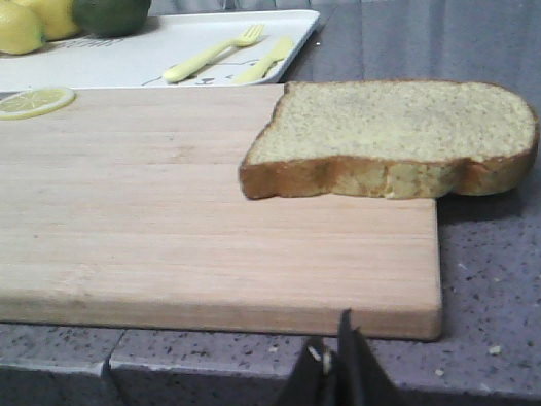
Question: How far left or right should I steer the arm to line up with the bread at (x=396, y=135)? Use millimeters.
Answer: From here, 31 mm right.

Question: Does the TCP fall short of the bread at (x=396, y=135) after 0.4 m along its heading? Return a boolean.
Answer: false

